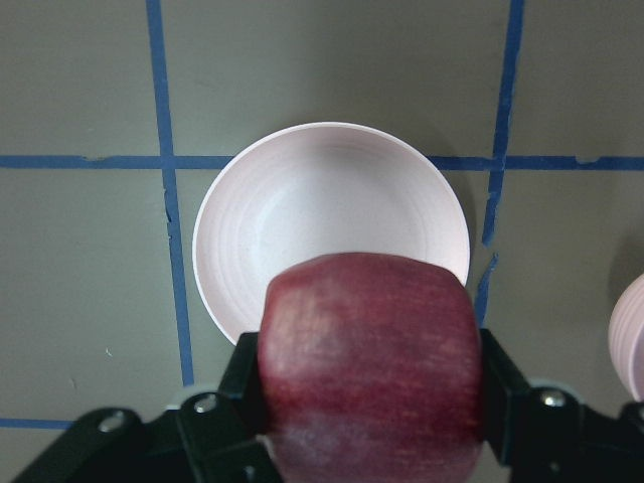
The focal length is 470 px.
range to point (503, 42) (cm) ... 31.4
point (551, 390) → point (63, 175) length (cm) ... 35.9
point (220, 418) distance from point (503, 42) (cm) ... 30.5
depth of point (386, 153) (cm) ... 31.9
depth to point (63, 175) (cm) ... 35.3
